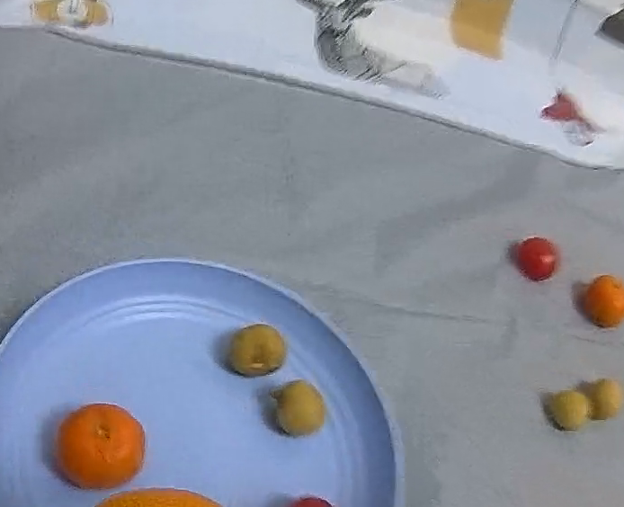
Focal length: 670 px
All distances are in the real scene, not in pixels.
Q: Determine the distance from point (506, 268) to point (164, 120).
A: The distance is about 252mm.
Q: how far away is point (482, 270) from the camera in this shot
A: It's about 446mm away.
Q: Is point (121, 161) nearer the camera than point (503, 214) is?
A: yes
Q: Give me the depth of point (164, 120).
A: About 431mm.
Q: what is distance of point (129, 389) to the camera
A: About 292mm.
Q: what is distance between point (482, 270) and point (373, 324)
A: About 107mm, straight-line.
